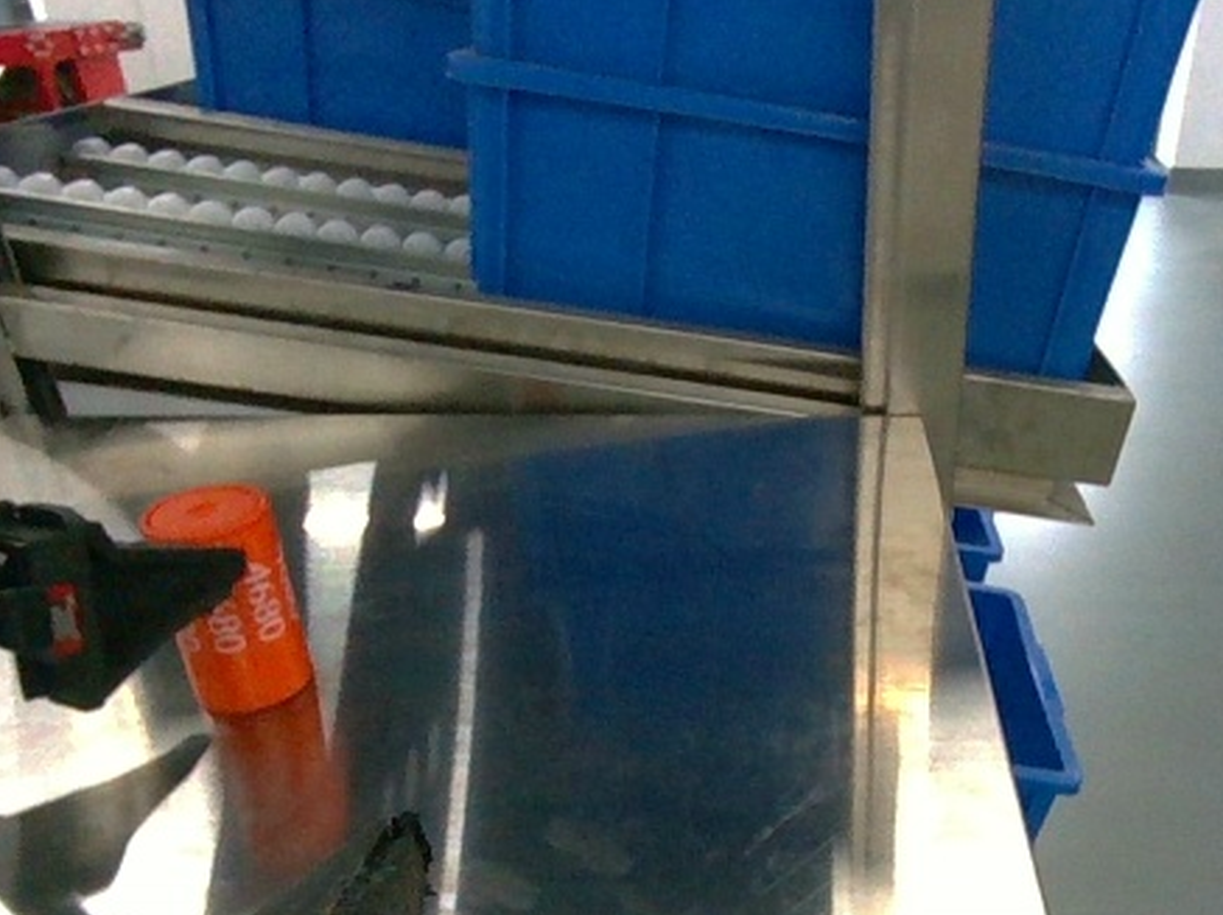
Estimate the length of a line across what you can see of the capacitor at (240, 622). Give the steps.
True size ≈ 9.4 cm
Edge pixels: (198, 488), (268, 710)
Size in pixels = √((268 - 198)² + (710 - 488)²) = 233 px
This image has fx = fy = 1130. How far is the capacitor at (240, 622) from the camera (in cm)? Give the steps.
Depth = focal length · true size / size in pixels = 1130 · 9.4 / 233 = 45.6 cm
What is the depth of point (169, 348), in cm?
75.3
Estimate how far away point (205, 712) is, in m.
0.466
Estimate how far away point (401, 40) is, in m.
1.153
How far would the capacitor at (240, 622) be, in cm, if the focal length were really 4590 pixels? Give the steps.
Depth = focal length · true size / size in pixels = 4590 · 9.4 / 233 = 185.2 cm
